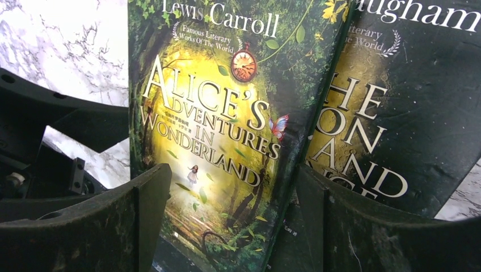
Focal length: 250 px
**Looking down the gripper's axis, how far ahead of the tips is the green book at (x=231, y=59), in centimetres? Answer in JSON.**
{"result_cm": 4.2}

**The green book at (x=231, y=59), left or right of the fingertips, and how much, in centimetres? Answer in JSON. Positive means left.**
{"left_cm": -0.1}

